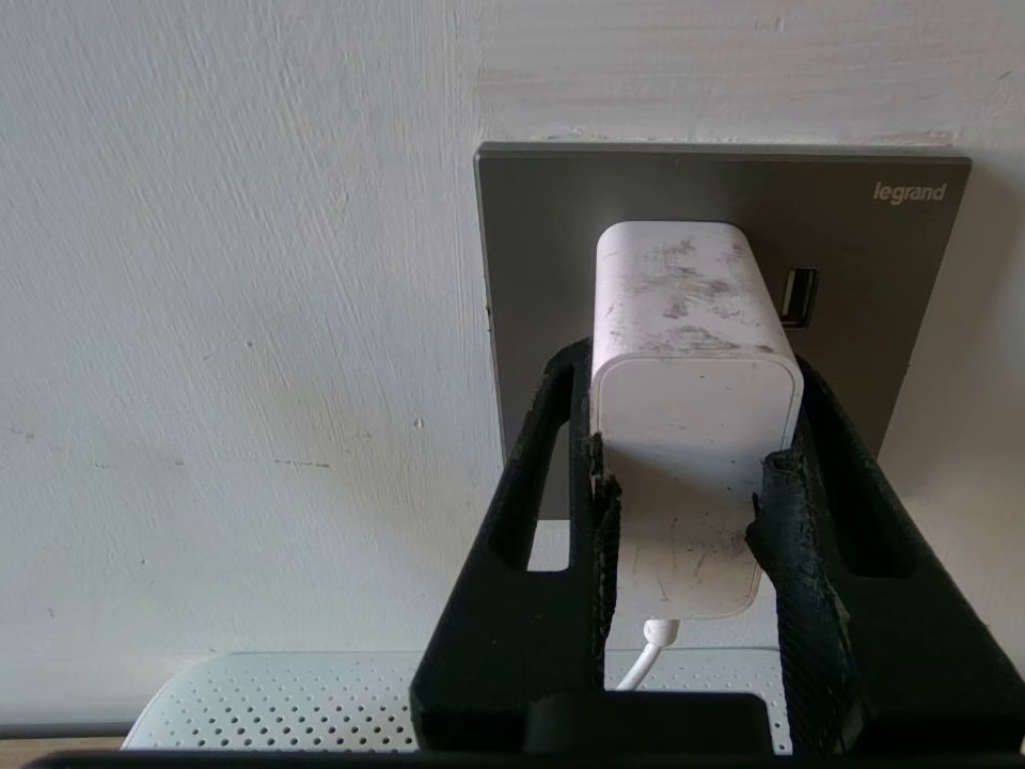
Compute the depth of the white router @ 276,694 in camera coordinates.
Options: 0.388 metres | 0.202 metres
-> 0.202 metres
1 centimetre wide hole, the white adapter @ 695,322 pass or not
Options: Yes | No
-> No
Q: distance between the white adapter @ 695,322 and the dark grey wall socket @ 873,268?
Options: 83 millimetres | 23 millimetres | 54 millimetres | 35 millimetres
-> 54 millimetres
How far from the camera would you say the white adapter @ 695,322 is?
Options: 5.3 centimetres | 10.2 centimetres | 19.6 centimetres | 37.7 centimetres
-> 10.2 centimetres
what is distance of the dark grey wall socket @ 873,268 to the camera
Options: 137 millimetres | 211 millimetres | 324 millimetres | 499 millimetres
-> 137 millimetres
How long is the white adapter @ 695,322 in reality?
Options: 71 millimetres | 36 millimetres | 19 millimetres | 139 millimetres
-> 71 millimetres
